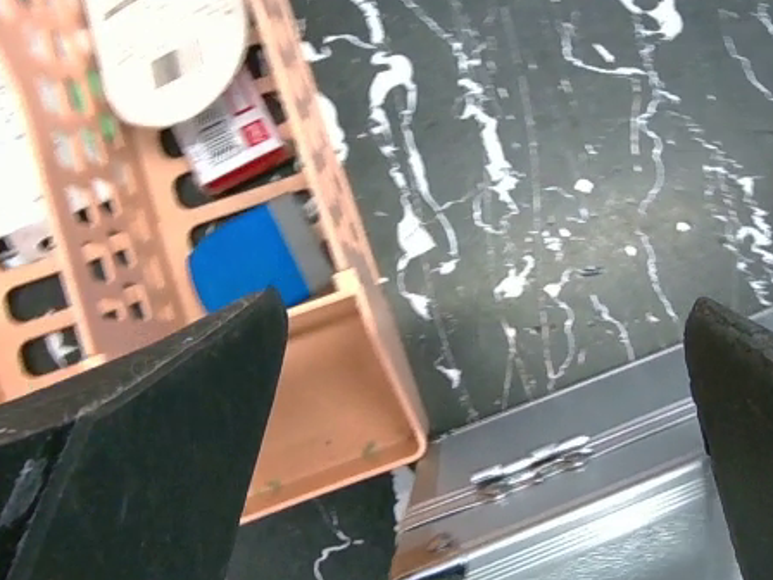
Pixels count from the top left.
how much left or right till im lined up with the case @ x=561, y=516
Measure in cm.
1.8 centimeters right

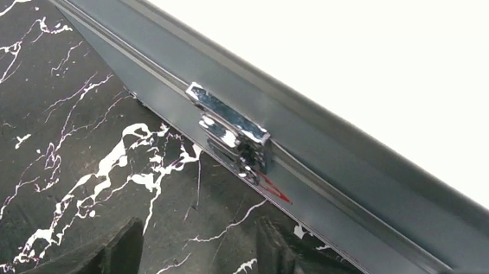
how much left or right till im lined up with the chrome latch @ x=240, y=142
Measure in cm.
1.7 centimeters right

